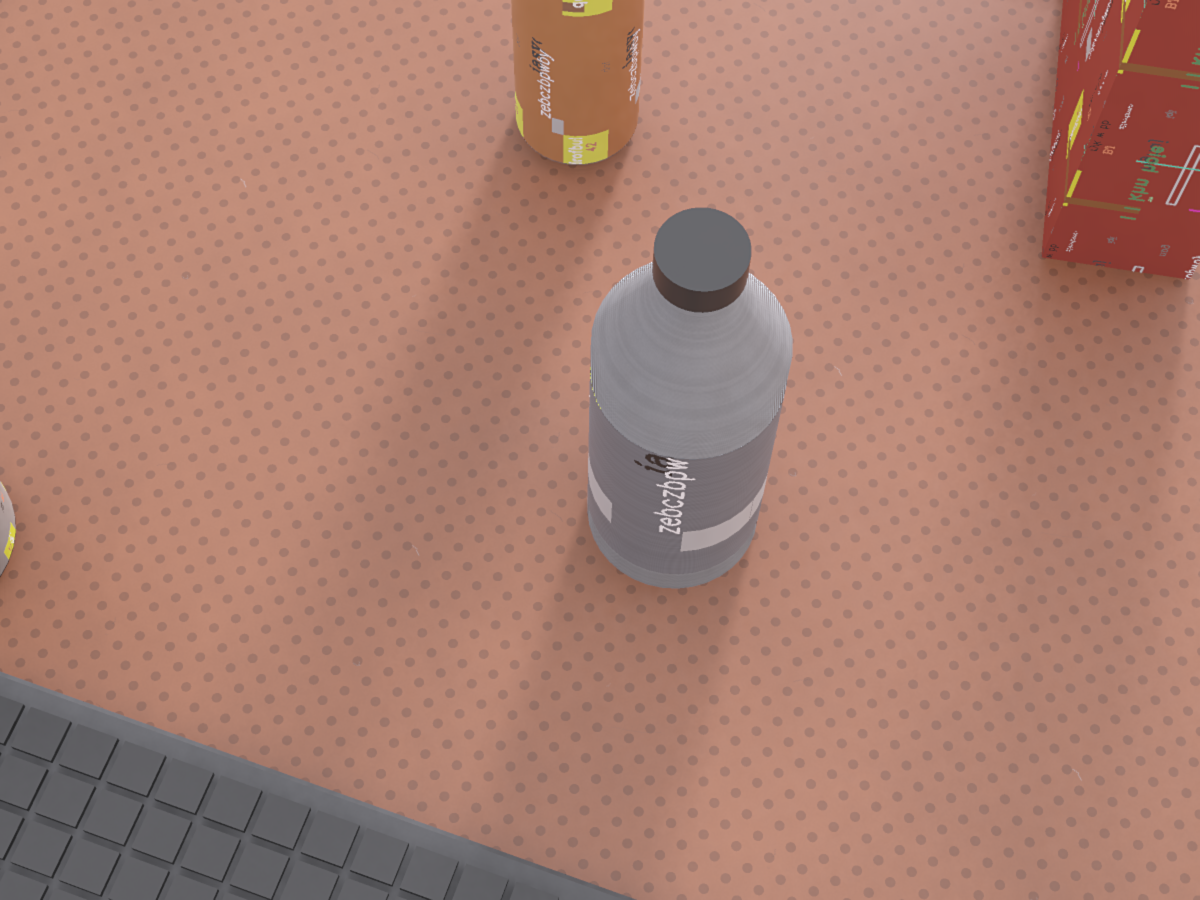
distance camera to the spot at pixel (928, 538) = 777 mm
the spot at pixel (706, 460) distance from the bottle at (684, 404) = 33 mm
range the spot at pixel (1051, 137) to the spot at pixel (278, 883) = 452 mm
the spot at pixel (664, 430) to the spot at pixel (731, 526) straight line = 93 mm
